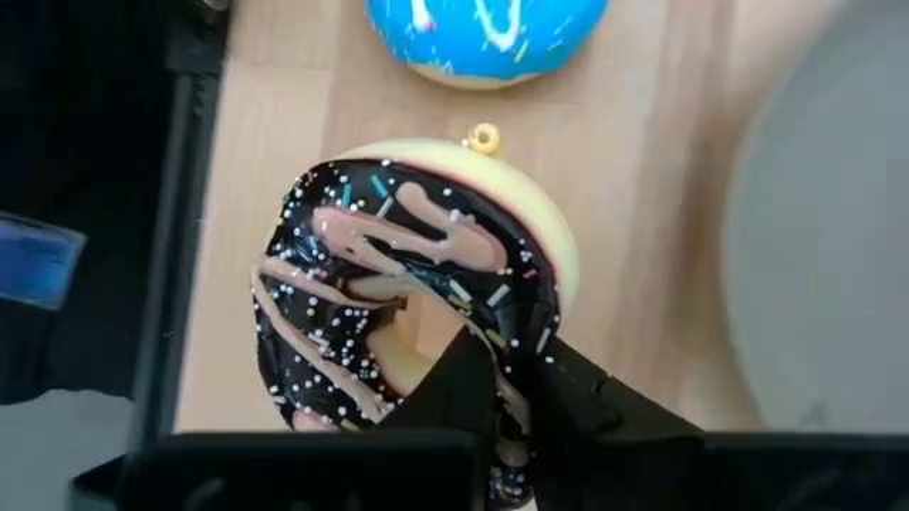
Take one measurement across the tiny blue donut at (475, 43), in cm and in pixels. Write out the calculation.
Actual size ≈ 6.1 cm
Opposite edges: (387, 44), (581, 44)
Size in pixels = 581 − 387 = 194 px
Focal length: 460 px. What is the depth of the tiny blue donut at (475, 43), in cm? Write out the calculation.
Distance from the camera = focal length × actual size ÷ size in pixels = 460 × 6.1 ÷ 194 = 14.5 cm
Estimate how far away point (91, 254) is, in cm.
18.1
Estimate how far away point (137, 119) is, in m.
0.180
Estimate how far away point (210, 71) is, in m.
0.176
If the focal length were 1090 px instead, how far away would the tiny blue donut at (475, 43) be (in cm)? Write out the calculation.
Distance from the camera = focal length × actual size ÷ size in pixels = 1090 × 6.1 ÷ 194 = 34.3 cm
